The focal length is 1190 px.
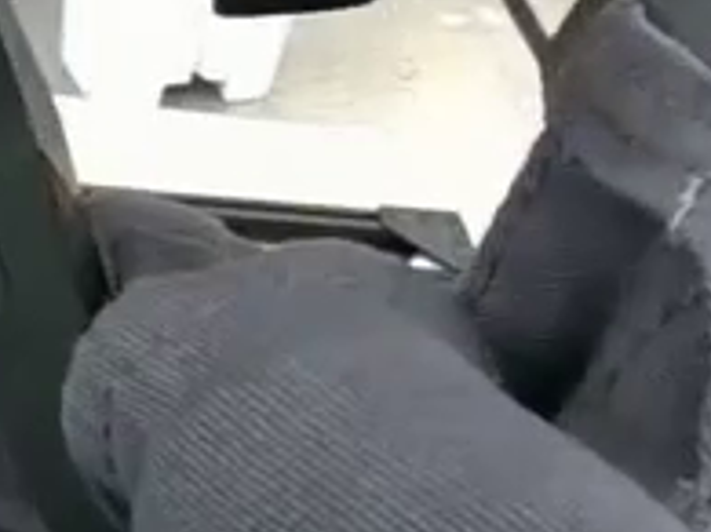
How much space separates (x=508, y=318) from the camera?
92mm

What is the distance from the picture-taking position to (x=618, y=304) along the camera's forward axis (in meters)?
0.09

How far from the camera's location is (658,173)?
0.09 metres

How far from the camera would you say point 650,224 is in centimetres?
8.8
